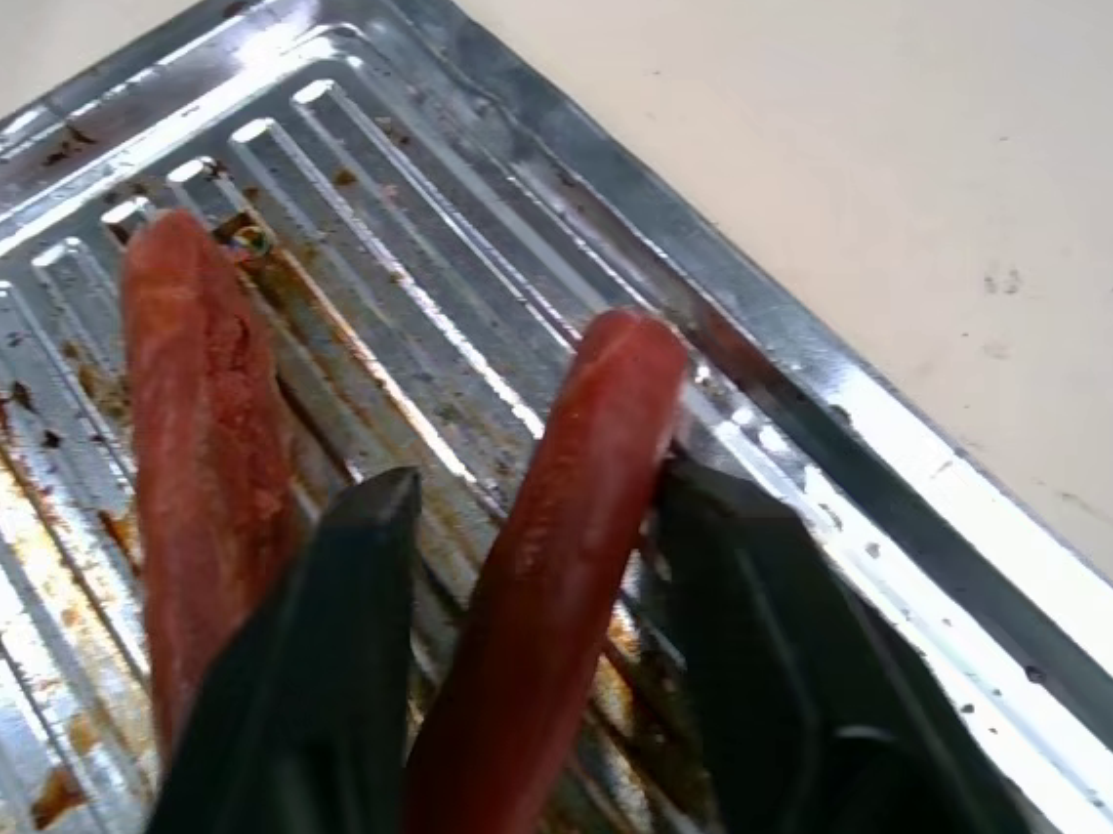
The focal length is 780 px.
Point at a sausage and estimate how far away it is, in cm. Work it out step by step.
Location: (491, 747)
Edges: (477, 585), (605, 635)
Apparent size = √((605 - 477)² + (635 - 585)²) = 137 px
Real size ≈ 1.5 cm
Distance = focal length × real size / apparent size = 780 × 1.5 / 137 = 8.5 cm
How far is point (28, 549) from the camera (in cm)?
11.2
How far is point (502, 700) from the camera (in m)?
0.083
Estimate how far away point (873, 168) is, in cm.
12.8
